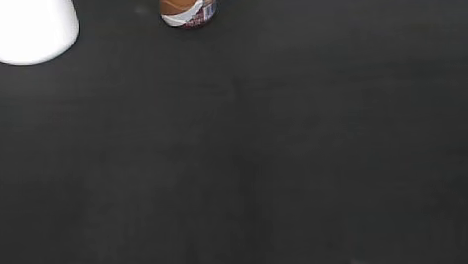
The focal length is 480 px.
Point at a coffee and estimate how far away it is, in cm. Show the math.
Location: (187, 0)
Opposite edges: (159, 3), (216, 3)
Size in pixels = 216 - 159 = 57 px
Physical size ~ 4.8 cm
Distance = focal length * physical size / size in pixels = 480 * 4.8 / 57 = 40.4 cm
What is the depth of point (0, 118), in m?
0.353
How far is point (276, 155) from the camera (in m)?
0.324
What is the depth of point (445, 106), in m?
0.351
